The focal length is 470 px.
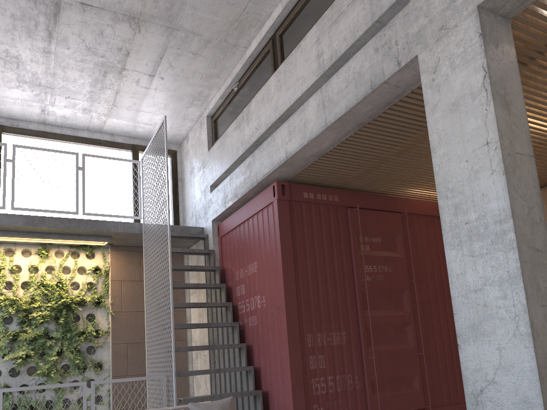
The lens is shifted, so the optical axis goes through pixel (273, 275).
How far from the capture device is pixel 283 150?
525 centimetres

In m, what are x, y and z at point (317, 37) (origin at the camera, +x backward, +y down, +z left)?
(-4.67, -2.38, -0.44)

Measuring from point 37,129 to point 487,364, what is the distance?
7502 mm

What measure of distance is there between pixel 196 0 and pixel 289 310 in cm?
365

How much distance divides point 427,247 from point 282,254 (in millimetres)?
2392

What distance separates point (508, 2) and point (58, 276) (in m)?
6.71

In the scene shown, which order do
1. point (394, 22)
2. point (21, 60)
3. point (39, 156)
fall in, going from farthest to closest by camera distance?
point (39, 156) > point (21, 60) > point (394, 22)

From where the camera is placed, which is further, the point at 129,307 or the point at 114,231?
the point at 129,307

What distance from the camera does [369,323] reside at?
231 inches

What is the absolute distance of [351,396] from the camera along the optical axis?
18.3 ft

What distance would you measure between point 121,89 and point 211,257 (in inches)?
109

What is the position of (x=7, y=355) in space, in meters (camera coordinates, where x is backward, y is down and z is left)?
(-6.67, 1.14, 3.79)

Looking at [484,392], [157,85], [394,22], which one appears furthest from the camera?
[157,85]

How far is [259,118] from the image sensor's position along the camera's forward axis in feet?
19.0

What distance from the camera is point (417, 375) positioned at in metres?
6.08

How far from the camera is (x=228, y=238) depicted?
22.7 feet

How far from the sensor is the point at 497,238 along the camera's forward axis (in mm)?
2863

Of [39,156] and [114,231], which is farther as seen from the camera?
[39,156]

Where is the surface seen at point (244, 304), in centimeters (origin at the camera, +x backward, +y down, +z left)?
(-639, 39, 40)

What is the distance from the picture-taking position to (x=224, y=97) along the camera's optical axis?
276 inches

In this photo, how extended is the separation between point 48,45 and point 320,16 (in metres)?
3.43

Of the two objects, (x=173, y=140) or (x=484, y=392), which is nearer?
(x=484, y=392)

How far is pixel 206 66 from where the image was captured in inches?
254
